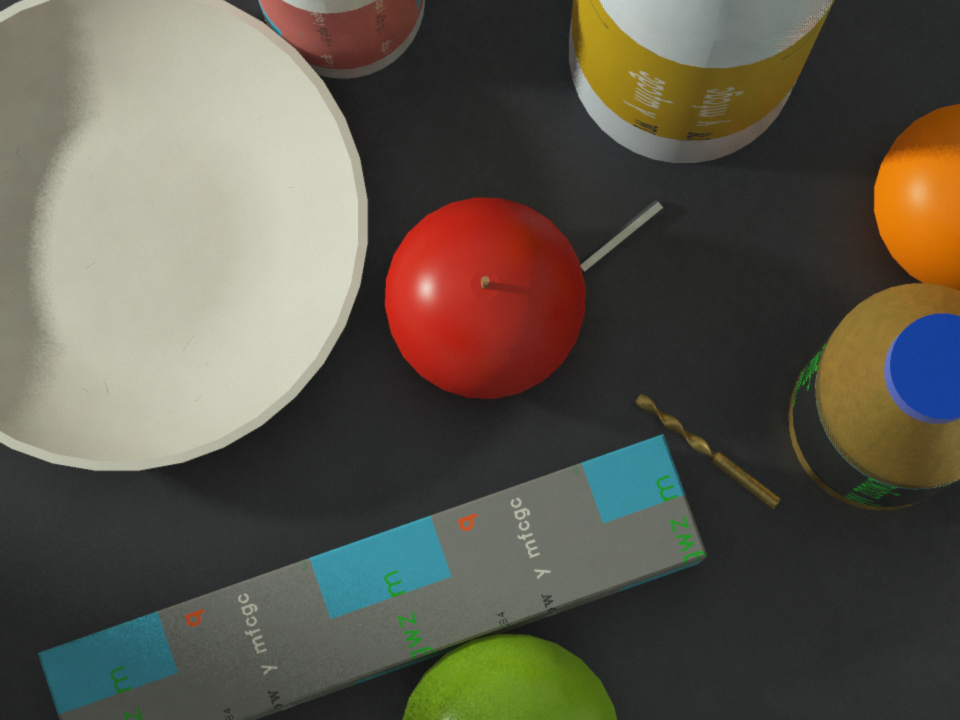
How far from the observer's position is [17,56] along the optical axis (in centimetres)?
104.6

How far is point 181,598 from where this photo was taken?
1.046 metres

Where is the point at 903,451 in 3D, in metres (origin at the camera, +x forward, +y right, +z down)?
(0.936, 0.123, 0.026)

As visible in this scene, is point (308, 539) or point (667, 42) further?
point (308, 539)

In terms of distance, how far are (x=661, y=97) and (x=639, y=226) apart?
9.6cm

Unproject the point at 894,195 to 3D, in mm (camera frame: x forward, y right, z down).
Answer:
(1017, 130, -52)

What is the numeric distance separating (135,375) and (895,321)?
0.850ft

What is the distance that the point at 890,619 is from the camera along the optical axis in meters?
1.045

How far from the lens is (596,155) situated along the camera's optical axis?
1063 mm

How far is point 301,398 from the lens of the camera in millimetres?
1054

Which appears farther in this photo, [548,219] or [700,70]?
[548,219]

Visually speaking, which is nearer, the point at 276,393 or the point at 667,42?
the point at 667,42

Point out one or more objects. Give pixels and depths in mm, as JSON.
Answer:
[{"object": "box", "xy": [389, 597], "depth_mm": 1001}, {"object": "bowl", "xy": [164, 228], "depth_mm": 1056}]

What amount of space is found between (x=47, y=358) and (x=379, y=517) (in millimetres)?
119

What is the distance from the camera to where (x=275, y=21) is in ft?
3.340

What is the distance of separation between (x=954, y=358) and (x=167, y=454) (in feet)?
0.846

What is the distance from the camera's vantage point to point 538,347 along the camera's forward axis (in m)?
1.006

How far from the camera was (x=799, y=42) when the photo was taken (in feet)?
3.017
